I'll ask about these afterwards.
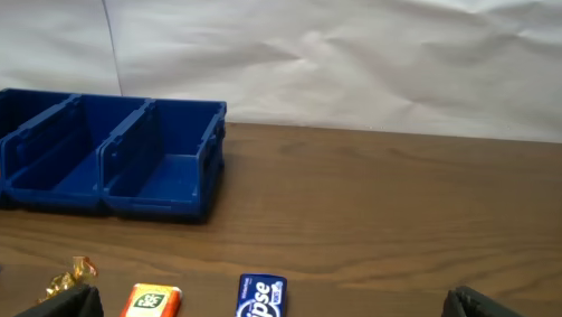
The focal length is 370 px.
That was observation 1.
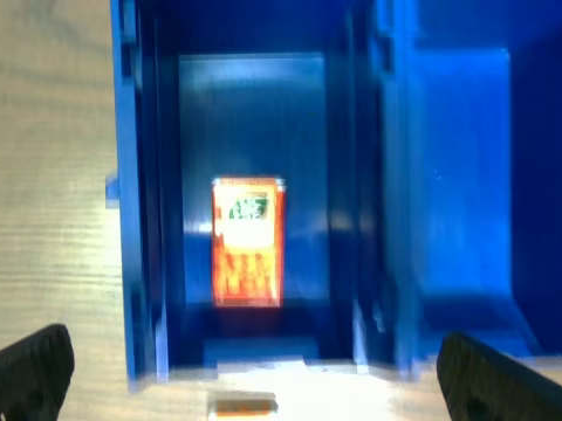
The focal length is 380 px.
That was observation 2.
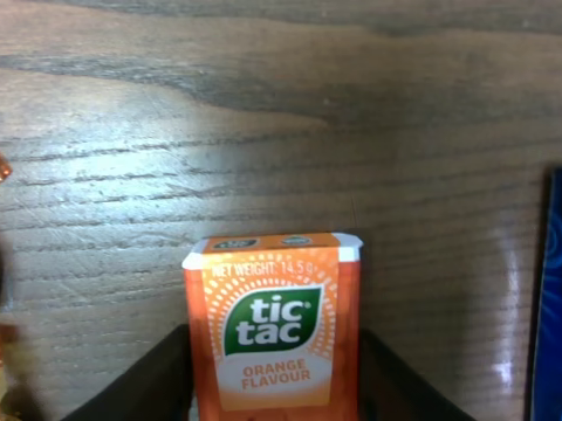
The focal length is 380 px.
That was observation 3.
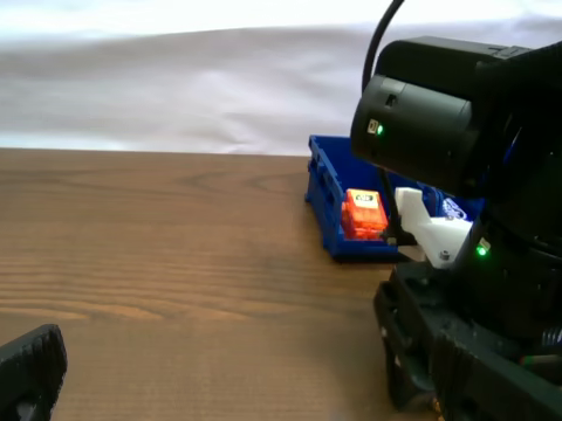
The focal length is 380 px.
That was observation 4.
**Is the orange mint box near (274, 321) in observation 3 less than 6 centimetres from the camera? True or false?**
false

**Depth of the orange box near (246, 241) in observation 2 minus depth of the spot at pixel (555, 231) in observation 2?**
-2.6 centimetres

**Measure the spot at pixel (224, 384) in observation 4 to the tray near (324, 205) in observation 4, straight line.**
22.1 centimetres

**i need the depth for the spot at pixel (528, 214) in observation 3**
10.2 centimetres

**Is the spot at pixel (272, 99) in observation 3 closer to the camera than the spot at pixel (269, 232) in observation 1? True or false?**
true

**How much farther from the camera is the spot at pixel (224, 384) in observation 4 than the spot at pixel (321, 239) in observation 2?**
5.2 centimetres

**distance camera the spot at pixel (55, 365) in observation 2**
8.8 centimetres

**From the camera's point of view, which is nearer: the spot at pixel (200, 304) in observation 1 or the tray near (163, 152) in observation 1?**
the spot at pixel (200, 304) in observation 1

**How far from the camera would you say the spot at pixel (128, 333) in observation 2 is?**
13.1 centimetres

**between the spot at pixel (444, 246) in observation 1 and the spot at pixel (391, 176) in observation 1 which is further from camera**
the spot at pixel (391, 176) in observation 1

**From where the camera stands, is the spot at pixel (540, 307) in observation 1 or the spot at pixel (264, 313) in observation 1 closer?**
the spot at pixel (264, 313) in observation 1

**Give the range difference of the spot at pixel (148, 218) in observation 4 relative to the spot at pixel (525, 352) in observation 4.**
23.6 centimetres

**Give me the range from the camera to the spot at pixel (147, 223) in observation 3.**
9.3 centimetres

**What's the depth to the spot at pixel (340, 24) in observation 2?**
17.3 centimetres

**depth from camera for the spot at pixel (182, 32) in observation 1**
54.9 centimetres

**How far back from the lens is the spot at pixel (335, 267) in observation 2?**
20.2 centimetres

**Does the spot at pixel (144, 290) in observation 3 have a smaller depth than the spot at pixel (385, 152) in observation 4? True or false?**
true

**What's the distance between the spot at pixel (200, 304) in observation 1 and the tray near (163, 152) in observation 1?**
25.3 centimetres

